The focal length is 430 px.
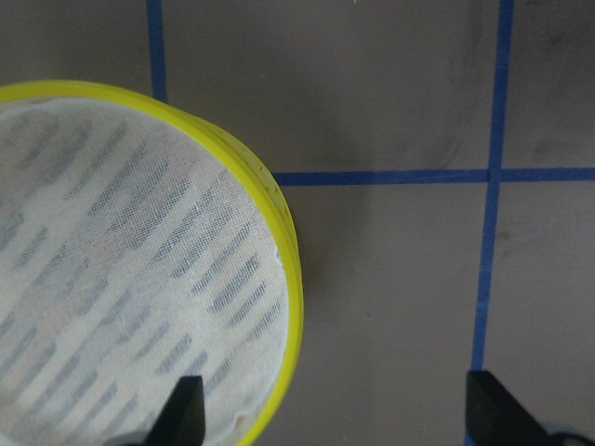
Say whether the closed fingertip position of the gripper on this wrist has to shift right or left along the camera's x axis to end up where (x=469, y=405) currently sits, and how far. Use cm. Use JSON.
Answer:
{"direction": "right", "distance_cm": 4.5}

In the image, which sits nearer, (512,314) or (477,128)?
(477,128)

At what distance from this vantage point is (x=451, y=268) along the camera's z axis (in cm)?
33.6

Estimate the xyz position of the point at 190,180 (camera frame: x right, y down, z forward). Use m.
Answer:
(-0.060, -0.021, 0.227)

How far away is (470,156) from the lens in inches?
12.57

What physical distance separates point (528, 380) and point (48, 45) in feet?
1.473

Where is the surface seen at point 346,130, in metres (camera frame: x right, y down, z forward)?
(0.031, -0.065, 0.312)

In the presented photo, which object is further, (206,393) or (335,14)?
(335,14)

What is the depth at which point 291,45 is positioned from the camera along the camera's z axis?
299mm

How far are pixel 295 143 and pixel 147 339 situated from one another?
6.44 inches

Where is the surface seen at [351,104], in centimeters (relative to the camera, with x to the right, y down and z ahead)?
(3.5, -8.3, 30.8)

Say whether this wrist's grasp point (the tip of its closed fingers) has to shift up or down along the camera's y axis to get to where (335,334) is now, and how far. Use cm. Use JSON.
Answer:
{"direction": "down", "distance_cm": 3.1}

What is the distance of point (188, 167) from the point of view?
22.5 cm

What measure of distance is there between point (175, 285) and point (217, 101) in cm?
13.8

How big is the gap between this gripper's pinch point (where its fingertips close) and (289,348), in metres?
0.051

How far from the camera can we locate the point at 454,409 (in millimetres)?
362

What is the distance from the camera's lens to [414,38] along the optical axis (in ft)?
0.987

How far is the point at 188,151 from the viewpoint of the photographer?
8.79 inches

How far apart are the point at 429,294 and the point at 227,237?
183 mm

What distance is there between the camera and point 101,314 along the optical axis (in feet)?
0.782

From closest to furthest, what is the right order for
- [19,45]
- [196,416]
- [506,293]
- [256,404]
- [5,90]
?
[196,416] < [5,90] < [256,404] < [19,45] < [506,293]

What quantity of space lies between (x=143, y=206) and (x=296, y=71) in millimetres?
146

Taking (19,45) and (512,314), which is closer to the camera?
(19,45)

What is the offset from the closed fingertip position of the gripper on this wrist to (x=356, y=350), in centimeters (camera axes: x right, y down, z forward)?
(3.2, 4.6, 18.8)

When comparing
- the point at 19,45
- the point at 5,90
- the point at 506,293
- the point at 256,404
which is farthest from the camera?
the point at 506,293

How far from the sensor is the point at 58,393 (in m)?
0.246
